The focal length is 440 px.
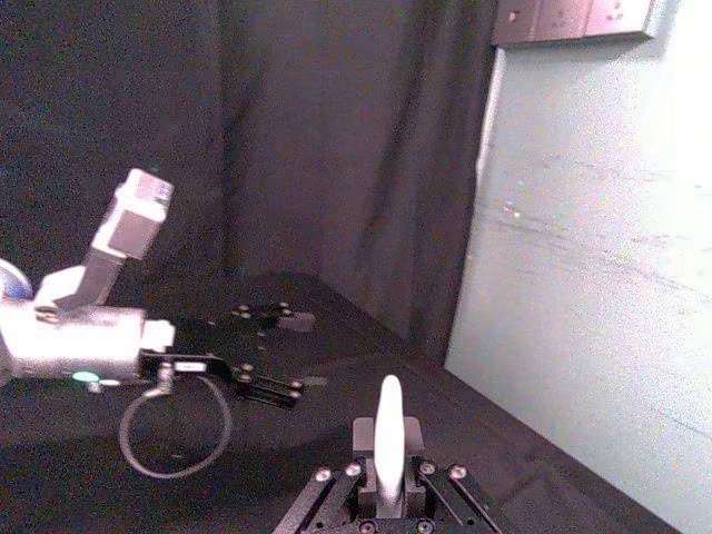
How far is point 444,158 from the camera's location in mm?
849

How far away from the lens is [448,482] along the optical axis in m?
0.130

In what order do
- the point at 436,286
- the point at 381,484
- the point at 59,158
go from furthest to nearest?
the point at 436,286 > the point at 59,158 > the point at 381,484

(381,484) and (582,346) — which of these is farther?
(582,346)

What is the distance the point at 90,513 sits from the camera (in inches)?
13.42

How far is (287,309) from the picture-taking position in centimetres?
43.0

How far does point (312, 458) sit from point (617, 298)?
0.547 metres

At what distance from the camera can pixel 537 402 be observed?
32.24 inches

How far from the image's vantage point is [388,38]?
2.494ft

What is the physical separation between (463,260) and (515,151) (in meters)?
0.232

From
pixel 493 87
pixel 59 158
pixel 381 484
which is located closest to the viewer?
pixel 381 484

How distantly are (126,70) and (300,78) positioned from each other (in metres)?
0.270

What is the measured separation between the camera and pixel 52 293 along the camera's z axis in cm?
30.5

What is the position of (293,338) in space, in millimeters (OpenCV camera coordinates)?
(-90, 103, 636)

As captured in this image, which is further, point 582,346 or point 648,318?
point 582,346

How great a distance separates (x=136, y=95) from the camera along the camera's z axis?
2.168 ft

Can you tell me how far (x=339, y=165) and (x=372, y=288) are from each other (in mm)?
270

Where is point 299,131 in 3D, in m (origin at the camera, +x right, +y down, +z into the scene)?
(-0.099, -0.244, 0.785)

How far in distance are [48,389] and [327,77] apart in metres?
0.618

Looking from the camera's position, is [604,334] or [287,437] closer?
[287,437]

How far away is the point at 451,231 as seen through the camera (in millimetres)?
881

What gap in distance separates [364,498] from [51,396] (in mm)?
473

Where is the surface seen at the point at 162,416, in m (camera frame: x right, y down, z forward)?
(-0.198, 0.153, 0.448)
